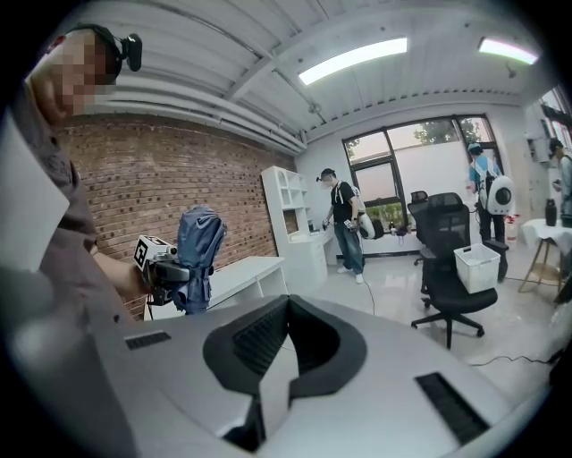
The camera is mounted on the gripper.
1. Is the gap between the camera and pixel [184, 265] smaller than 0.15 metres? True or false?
False.
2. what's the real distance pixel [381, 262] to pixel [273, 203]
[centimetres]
Approximately 218.3 centimetres.
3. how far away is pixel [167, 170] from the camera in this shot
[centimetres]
Approximately 101.6 centimetres.
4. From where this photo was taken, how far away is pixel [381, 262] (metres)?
Approximately 2.154 metres.
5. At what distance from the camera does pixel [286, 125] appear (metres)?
Approximately 2.298 metres.
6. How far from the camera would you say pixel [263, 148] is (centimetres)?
Approximately 219.5 centimetres.
